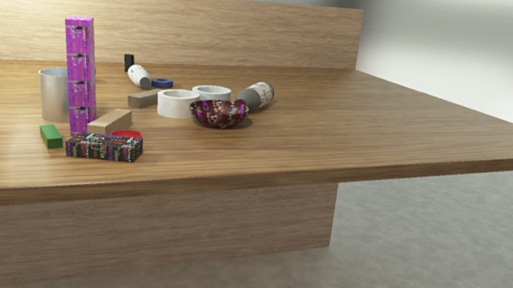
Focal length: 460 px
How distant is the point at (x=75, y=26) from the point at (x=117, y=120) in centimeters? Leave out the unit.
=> 19
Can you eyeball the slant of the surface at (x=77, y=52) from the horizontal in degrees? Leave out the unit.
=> 90
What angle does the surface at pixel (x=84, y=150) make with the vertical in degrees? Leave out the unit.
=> 0
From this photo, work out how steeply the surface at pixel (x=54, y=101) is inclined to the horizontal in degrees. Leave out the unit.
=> 90
